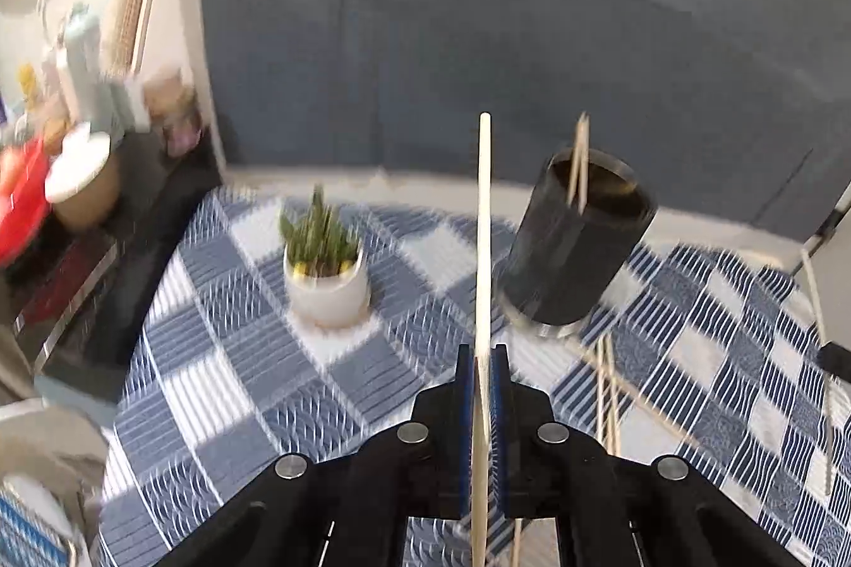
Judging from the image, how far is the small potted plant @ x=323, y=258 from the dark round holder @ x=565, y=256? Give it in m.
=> approx. 0.203 m
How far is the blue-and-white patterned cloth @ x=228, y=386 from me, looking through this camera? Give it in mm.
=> approx. 288 mm
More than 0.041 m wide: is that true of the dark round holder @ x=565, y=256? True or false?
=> true
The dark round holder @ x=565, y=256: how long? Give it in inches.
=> approx. 7.5 in
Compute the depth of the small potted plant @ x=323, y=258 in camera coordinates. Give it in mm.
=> approx. 308 mm
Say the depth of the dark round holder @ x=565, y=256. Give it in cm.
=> approx. 32.0 cm
